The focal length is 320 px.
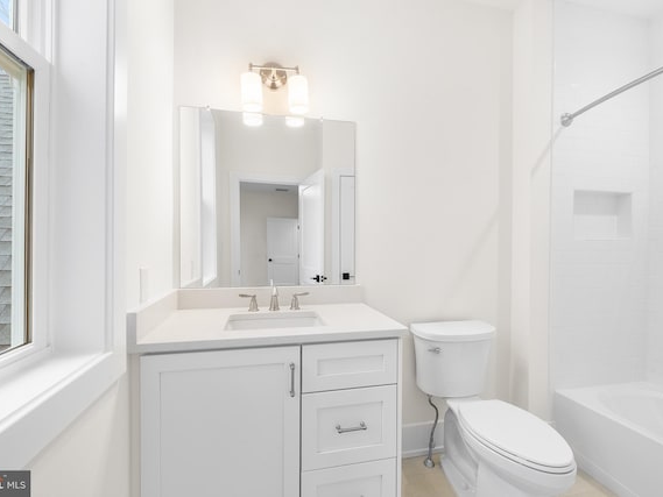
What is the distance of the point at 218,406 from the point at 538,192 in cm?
197

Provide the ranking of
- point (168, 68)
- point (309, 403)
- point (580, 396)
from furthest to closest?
point (580, 396) → point (168, 68) → point (309, 403)

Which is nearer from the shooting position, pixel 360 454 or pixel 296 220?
pixel 360 454

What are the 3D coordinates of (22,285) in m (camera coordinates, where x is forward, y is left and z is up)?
(0.74, 0.73, -0.09)

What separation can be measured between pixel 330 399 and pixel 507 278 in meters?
1.40

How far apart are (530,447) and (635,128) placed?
2124 mm

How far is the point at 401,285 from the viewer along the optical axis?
1.86m

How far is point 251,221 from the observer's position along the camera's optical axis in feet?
5.58

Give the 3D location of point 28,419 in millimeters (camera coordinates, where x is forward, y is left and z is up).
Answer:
(540, 521, -294)

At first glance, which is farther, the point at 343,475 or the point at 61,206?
the point at 343,475

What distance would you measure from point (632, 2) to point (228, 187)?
2.65 metres

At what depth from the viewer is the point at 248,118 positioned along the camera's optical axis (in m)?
1.66

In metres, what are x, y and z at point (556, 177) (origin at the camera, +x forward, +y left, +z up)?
(1.95, -1.33, 0.42)

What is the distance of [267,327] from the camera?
4.94 ft

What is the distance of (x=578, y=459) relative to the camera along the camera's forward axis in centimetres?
179

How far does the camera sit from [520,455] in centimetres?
117

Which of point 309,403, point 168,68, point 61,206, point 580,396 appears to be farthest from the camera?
point 580,396

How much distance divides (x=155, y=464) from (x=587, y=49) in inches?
121

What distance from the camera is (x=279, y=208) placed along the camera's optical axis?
1735 mm

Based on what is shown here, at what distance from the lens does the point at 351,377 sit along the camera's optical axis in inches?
48.5

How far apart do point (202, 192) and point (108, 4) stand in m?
0.88

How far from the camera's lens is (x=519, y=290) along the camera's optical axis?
77.1 inches
